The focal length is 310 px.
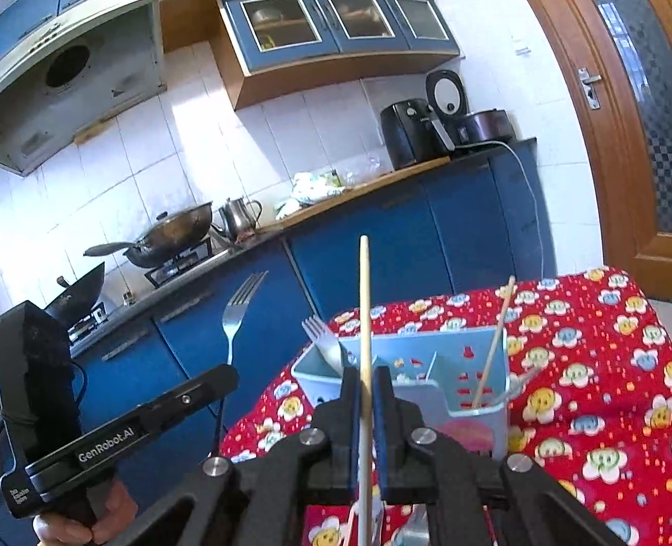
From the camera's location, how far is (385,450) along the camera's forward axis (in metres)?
0.072

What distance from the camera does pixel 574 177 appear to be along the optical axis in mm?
1061

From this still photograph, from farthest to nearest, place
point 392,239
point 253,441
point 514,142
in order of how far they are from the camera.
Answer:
point 514,142 → point 392,239 → point 253,441

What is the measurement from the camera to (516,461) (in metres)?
0.059

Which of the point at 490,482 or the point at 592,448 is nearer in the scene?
the point at 490,482

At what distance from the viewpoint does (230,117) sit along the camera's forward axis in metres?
1.136

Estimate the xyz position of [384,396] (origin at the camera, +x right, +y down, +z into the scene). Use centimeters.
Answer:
(1.5, 4.0, 9.6)

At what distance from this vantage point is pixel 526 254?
3.973 feet

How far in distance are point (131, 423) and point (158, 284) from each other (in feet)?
2.921

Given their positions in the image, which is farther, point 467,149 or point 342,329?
point 467,149

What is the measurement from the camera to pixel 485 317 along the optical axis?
0.420 m

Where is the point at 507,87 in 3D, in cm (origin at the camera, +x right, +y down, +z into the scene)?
(78.8, -91.3, 113.7)

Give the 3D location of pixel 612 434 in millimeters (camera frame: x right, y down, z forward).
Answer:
(242, 139, 165)

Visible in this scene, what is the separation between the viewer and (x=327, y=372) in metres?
0.317

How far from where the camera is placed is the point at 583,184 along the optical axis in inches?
40.68

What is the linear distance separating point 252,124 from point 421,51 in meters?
0.814

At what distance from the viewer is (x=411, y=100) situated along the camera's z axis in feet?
3.657

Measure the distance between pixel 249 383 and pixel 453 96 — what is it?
5.096 ft

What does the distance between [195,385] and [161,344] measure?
24.06 inches

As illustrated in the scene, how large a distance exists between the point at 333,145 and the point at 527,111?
0.932m

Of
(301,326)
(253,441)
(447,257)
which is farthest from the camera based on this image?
(447,257)

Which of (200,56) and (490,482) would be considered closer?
(490,482)

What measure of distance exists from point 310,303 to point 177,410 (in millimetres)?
672
